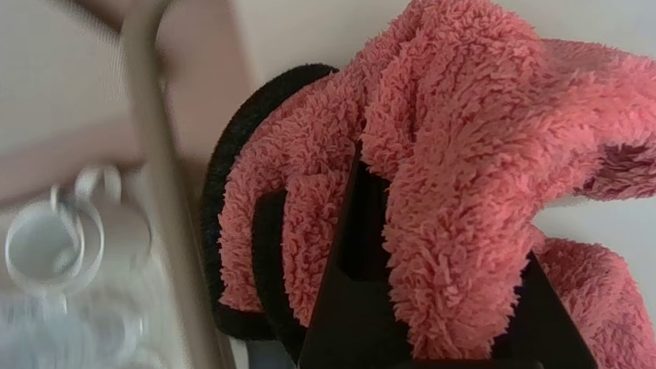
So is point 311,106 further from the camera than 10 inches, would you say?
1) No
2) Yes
1)

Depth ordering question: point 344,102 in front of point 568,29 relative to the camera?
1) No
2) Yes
2)

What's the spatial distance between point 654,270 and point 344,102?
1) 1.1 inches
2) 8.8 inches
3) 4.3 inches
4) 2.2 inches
3)

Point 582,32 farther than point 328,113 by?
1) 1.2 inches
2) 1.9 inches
1)

